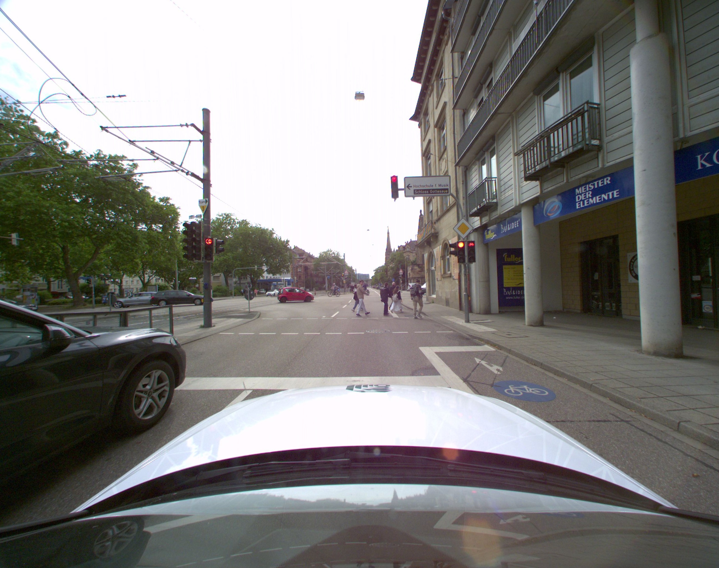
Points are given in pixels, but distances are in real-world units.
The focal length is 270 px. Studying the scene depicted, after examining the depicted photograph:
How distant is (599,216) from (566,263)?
244cm

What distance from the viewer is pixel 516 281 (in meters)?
12.5

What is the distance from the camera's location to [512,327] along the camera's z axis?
8.52m

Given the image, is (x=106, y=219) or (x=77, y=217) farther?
(x=106, y=219)

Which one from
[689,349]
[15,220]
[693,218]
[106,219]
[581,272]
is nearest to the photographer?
[689,349]

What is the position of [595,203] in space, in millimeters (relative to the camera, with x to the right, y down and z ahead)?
(5556, -1872, 6462)

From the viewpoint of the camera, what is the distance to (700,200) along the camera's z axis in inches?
282

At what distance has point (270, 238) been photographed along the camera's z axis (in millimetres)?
75112

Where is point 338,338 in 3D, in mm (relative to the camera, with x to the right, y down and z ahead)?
(-746, 1548, 7525)

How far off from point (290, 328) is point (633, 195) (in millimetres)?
9358

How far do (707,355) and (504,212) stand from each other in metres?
6.37

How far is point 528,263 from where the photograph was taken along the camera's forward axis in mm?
8673

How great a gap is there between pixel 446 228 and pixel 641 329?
37.9 feet

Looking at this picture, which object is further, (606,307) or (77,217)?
(77,217)

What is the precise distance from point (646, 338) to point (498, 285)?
299 inches

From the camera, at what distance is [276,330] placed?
9.08 metres

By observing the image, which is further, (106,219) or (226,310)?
(106,219)

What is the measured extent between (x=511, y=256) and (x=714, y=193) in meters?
6.10

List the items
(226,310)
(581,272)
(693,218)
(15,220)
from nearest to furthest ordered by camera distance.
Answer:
(693,218) < (581,272) < (226,310) < (15,220)

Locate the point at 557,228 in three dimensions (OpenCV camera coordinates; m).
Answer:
(8.87, -2.43, 12.36)

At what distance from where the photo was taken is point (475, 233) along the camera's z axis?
12.6 meters

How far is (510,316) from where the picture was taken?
11.2 m

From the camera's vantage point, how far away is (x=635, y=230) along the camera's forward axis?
16.8ft
